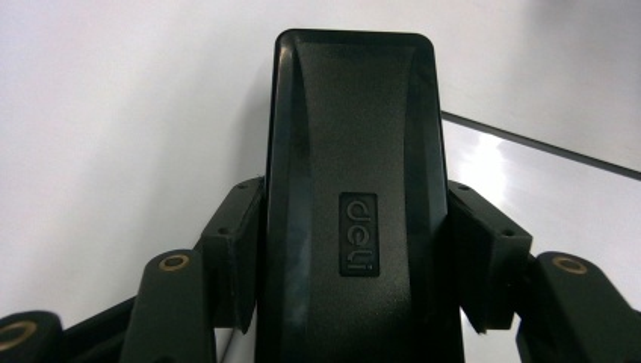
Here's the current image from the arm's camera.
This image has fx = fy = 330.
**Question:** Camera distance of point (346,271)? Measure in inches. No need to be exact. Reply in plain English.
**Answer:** Somewhere near 3 inches.

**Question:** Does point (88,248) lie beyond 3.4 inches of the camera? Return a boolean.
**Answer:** true

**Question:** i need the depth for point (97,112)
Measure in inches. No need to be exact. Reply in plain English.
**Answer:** It's 5 inches away.

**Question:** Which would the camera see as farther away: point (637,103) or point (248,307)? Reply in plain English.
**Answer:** Point (637,103) is the more distant one.

